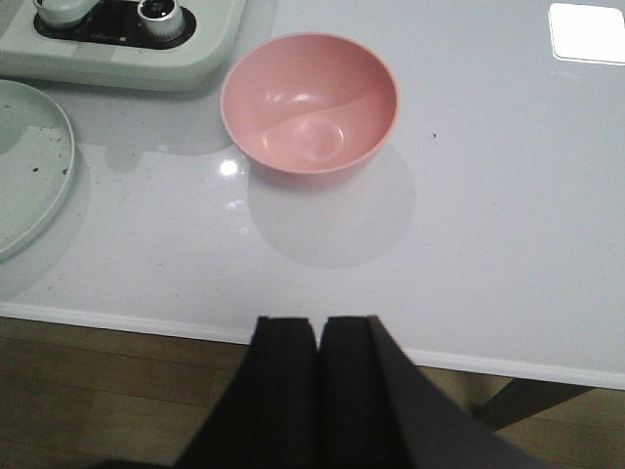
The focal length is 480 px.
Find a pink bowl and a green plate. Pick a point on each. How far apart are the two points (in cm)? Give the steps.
Pink bowl: at (309, 100), depth ≈ 40.4 cm
Green plate: at (37, 156), depth ≈ 40.4 cm
Offset across the image ≈ 23.1 cm
Depth offset = 40.4 - 40.4 = 0.0 cm
Straight-line distance = sqrt(offset across the image^2 + depth offset^2) = sqrt(23.1^2 + 0.0^2) = 23.1 cm
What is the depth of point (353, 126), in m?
0.403
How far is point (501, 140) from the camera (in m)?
0.411
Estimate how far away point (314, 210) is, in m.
0.384
